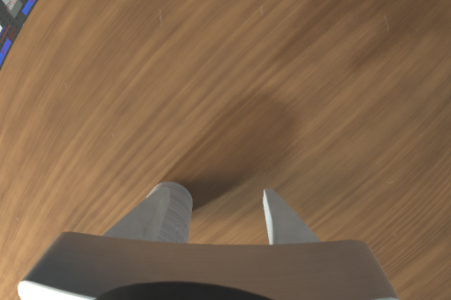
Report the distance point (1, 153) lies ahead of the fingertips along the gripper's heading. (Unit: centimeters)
10.4 cm

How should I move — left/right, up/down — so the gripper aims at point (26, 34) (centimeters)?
left 21.4 cm, up 12.2 cm

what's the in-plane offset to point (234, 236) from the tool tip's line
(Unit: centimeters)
right 1.3 cm, down 11.2 cm

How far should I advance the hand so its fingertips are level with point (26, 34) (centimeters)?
10.2 cm

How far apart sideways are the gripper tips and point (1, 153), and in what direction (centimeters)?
left 29.3 cm

